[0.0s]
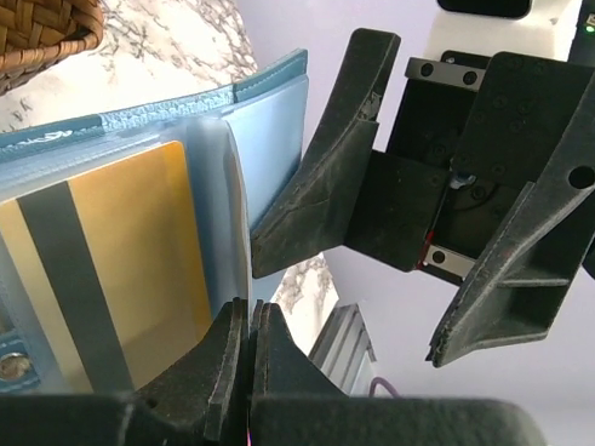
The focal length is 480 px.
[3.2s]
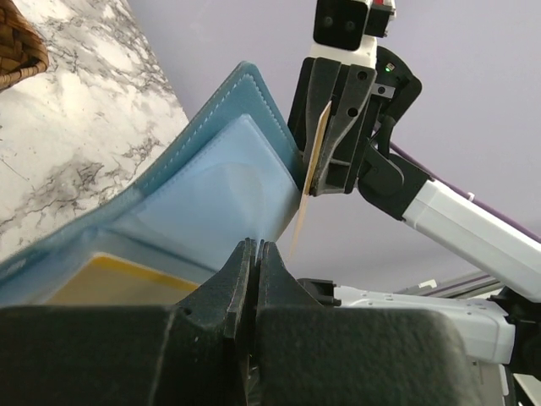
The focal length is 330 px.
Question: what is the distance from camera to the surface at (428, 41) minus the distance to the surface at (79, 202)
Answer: ~27.3 centimetres

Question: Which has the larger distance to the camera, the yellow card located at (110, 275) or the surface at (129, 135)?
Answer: the surface at (129, 135)

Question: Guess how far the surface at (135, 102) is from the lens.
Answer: ~44.5 centimetres

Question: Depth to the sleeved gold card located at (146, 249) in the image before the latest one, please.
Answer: ~12.7 centimetres

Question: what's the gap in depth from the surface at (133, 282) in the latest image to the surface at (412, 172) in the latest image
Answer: ~21.0 centimetres

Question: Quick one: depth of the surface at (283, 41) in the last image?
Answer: ~58.0 centimetres

